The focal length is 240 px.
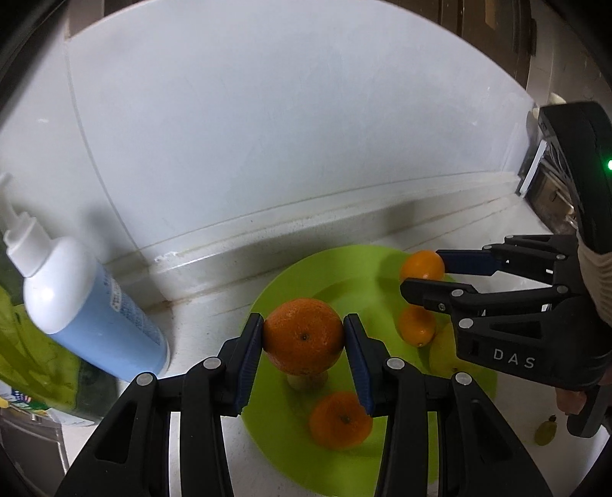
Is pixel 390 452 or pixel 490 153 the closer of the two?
pixel 390 452

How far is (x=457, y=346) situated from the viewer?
81 millimetres

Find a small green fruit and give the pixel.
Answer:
[545,430]

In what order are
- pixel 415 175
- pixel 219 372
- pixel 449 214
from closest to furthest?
pixel 219 372, pixel 415 175, pixel 449 214

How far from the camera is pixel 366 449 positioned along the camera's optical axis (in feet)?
0.392

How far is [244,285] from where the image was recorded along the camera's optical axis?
222 millimetres

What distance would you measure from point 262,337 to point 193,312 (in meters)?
0.126

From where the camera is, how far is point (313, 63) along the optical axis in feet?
0.386

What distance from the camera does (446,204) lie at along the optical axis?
283 millimetres

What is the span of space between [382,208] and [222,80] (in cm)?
19.2

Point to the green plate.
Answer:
(275,302)

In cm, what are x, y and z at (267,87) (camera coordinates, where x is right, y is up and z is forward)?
(-2.3, 11.2, 12.2)

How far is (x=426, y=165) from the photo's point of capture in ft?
0.764

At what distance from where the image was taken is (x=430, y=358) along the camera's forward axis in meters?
0.145

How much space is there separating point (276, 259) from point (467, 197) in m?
0.307

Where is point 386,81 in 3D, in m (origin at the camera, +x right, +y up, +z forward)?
(0.068, 0.145, 0.142)

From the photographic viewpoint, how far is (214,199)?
16.9 centimetres

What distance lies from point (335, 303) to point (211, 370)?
14.5cm

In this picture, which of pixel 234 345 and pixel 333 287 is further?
pixel 333 287
